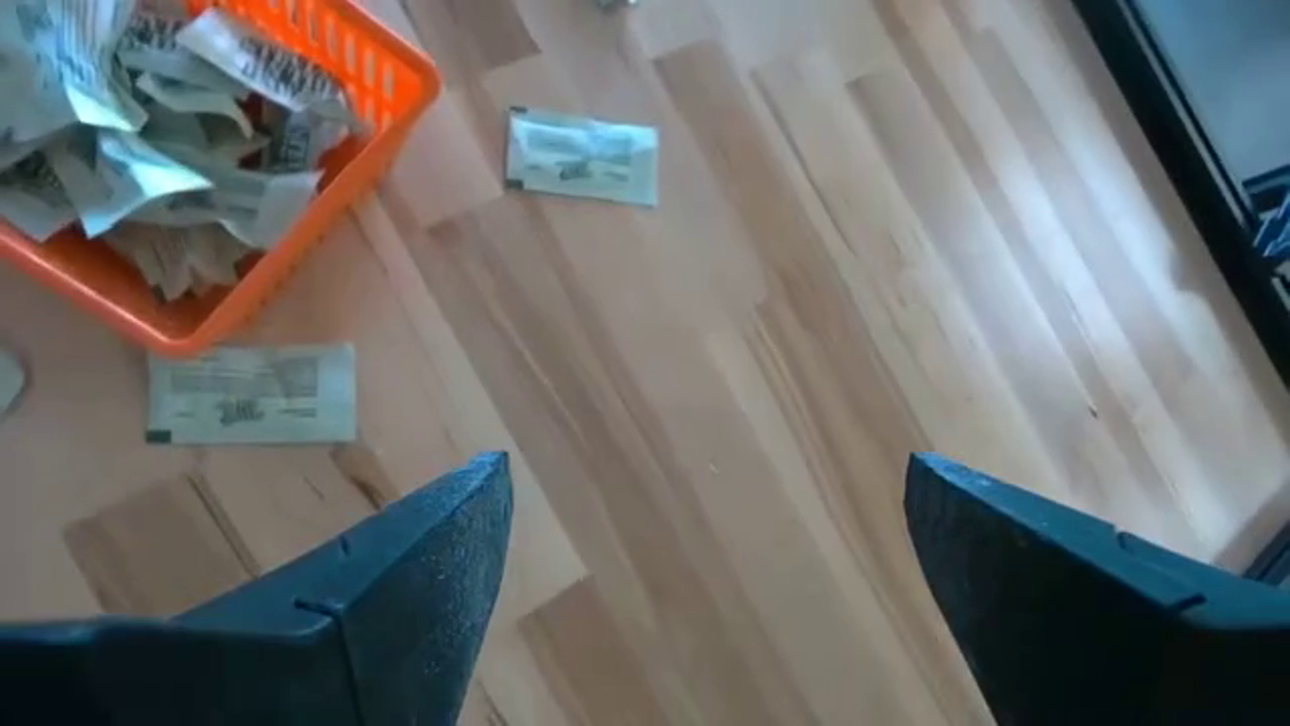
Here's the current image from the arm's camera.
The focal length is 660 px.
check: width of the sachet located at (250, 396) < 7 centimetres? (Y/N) Y
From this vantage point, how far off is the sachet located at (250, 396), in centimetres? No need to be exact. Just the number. 22
